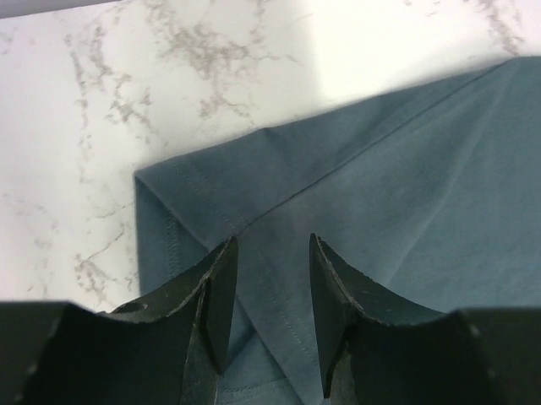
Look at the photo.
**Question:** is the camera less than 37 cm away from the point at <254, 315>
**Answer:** yes

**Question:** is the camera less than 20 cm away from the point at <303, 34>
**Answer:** yes

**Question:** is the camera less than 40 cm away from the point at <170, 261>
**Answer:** yes

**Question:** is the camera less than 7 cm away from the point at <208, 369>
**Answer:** no

